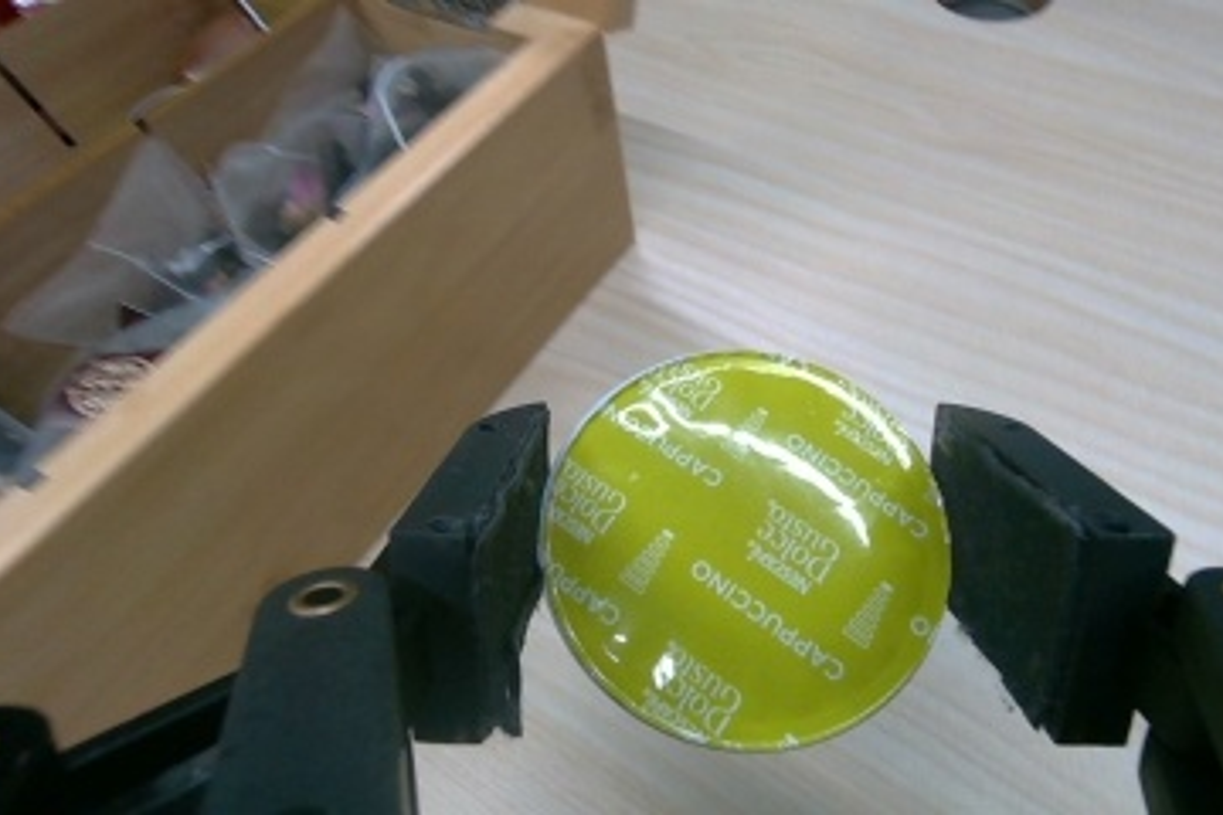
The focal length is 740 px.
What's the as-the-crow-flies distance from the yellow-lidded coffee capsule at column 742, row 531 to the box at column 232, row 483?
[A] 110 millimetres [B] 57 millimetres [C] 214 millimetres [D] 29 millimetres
A
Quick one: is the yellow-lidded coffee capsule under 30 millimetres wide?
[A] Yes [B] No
B
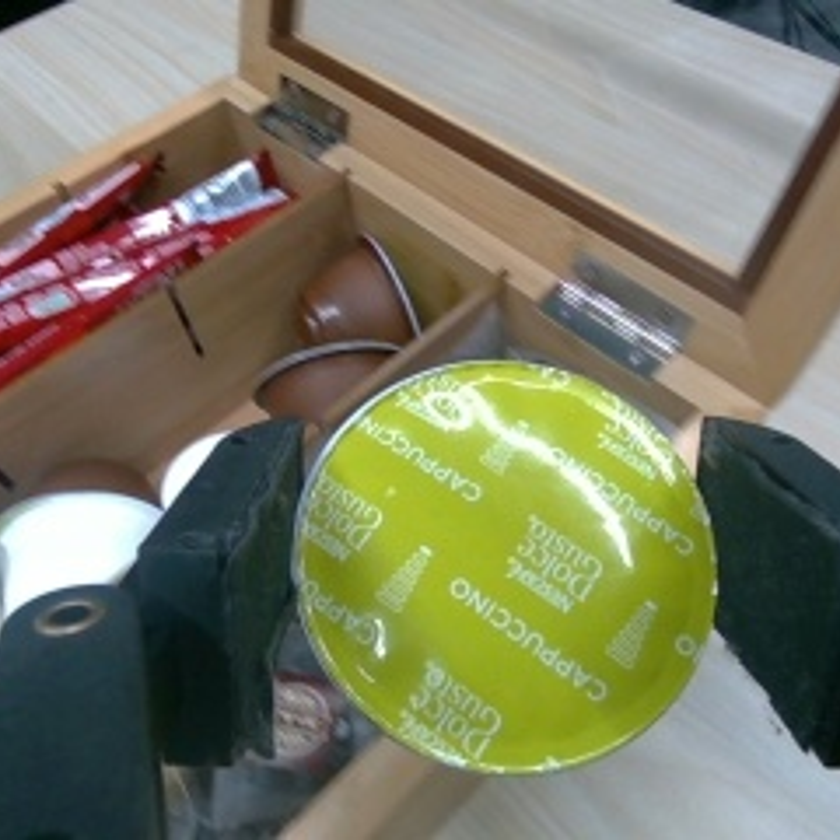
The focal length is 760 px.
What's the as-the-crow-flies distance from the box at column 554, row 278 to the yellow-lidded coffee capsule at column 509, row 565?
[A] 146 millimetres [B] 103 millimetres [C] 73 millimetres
A
